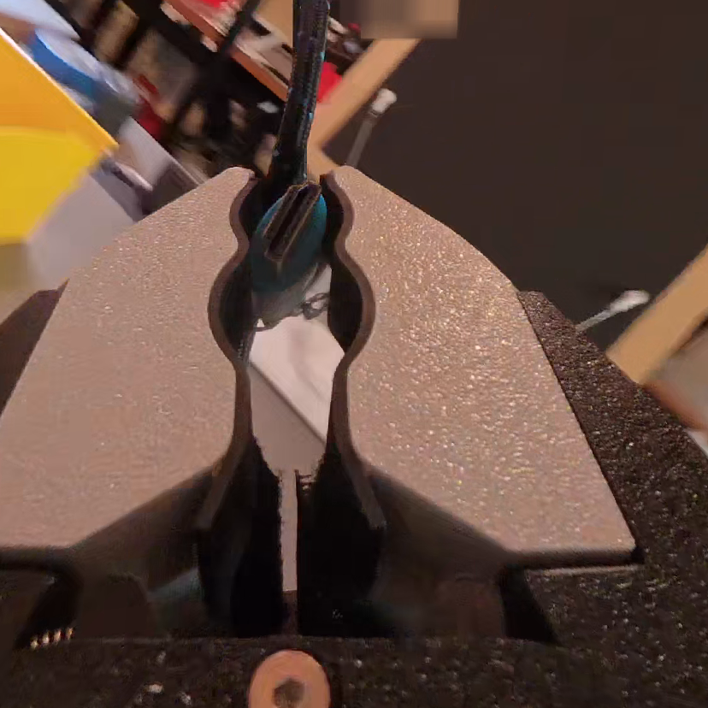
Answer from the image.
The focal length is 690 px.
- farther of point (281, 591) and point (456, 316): point (281, 591)
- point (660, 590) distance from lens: 6.9 cm
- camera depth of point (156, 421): 7.7 cm
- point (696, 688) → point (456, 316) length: 4.5 cm
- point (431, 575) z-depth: 7.5 cm
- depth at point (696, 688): 6.3 cm
